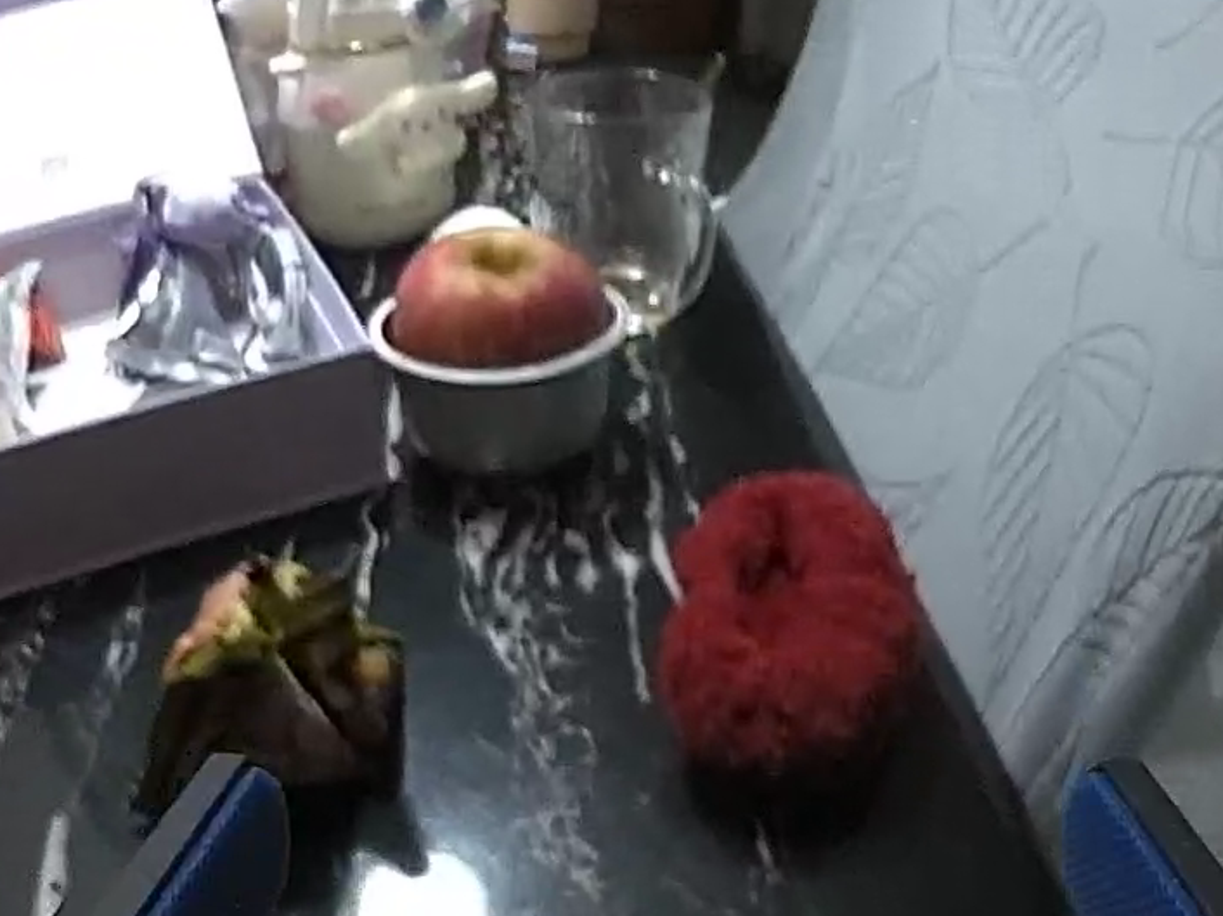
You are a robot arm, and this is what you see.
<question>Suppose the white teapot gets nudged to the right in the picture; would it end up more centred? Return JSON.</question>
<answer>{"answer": "yes"}</answer>
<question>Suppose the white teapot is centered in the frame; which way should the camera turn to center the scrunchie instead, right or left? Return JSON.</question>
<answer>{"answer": "right"}</answer>
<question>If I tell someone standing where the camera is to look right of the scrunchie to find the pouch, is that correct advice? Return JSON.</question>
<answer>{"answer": "no"}</answer>
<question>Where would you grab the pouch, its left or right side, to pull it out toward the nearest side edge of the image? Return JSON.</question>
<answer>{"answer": "left"}</answer>
